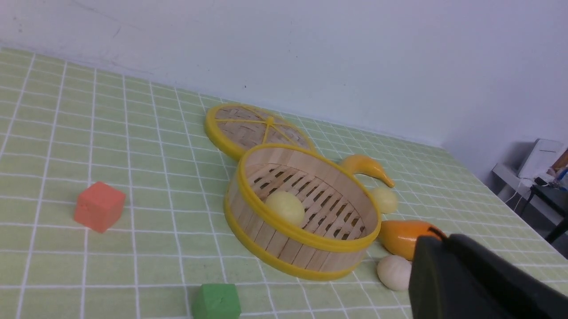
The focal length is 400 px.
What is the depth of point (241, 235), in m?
0.514
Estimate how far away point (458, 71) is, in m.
1.031
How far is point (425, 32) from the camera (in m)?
0.923
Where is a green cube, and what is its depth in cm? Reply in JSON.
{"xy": [215, 305], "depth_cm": 38.1}
